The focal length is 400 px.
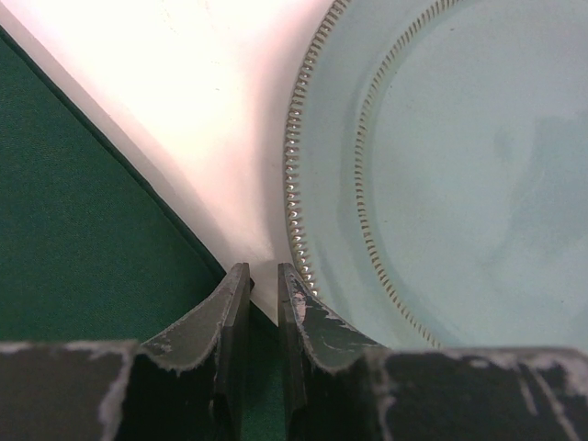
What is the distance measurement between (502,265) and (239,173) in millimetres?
107

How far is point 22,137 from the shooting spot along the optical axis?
0.418 feet

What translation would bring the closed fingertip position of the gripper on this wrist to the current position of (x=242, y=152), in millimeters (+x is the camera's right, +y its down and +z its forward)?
(-8, -45, 1)

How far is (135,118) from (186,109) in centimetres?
1.9

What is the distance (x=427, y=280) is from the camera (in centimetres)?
15.3

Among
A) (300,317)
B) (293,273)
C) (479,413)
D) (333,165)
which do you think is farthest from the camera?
(333,165)

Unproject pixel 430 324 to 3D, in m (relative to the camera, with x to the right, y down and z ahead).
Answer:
(0.051, 0.040, 0.153)

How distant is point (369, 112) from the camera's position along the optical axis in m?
0.152

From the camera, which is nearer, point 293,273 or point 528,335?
point 293,273

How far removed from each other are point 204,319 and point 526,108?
147 mm

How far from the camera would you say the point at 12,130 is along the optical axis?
127mm

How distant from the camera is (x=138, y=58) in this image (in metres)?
0.146

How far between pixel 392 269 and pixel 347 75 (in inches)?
2.95

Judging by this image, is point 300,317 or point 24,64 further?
point 24,64

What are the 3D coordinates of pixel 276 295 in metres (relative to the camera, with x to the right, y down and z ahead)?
(-0.007, 0.028, 0.148)

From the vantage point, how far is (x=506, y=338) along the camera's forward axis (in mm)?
158

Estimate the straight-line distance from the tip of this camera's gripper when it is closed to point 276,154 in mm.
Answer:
45

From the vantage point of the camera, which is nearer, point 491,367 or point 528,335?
point 491,367

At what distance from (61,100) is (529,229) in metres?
0.183

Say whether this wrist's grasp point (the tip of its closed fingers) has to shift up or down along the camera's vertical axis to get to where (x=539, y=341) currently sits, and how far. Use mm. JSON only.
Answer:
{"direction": "down", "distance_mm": 28}

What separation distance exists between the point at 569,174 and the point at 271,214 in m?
0.118

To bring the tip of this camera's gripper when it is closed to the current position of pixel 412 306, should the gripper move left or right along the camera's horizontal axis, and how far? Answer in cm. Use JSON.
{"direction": "right", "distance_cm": 5.6}

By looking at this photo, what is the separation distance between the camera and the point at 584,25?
0.165m

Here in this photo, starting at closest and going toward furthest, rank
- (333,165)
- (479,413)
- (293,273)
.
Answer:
(479,413) < (293,273) < (333,165)

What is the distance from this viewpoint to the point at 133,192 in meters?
0.137

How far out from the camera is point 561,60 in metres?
0.163

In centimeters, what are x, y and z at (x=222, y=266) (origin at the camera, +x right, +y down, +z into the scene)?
(-2.7, 1.7, 14.6)
